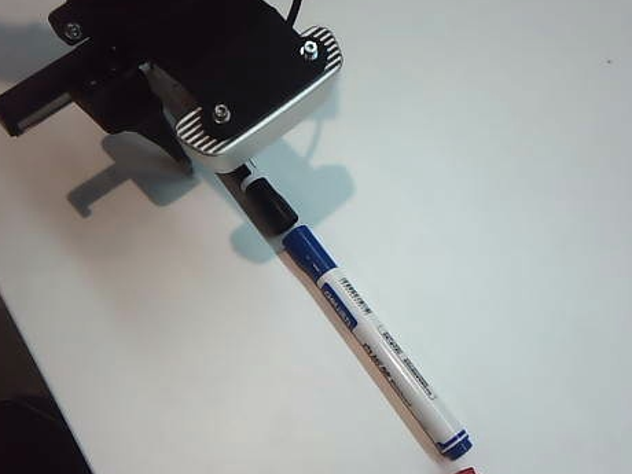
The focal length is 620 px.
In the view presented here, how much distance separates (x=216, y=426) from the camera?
0.308 meters

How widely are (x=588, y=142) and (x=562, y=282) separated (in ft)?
0.323

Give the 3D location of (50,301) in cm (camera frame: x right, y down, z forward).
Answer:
(-14.2, 3.4, 33.0)

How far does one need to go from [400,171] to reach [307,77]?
0.471 ft

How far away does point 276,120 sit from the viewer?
0.245 metres

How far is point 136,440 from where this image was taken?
303mm

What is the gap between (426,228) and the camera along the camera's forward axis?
0.364 m

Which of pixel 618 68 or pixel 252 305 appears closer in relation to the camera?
pixel 252 305

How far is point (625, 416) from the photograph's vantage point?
325 millimetres

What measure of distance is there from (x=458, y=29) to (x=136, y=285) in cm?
27.0

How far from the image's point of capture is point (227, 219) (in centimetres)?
35.8

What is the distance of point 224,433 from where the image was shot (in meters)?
0.307

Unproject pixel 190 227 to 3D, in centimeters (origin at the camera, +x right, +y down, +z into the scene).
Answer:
(-7.2, -0.5, 35.4)

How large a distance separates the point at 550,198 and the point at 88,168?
0.273m

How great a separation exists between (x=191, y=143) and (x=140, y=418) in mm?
149

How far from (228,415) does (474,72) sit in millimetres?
266

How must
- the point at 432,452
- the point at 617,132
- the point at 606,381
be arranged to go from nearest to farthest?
1. the point at 432,452
2. the point at 606,381
3. the point at 617,132

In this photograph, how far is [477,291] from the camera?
349 mm

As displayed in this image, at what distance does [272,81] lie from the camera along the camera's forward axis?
0.808ft

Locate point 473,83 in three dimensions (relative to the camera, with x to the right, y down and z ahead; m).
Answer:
(0.101, -0.099, 0.411)

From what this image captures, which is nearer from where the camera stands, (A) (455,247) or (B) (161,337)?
(B) (161,337)

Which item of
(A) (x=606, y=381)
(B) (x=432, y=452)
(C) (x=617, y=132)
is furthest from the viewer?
(C) (x=617, y=132)
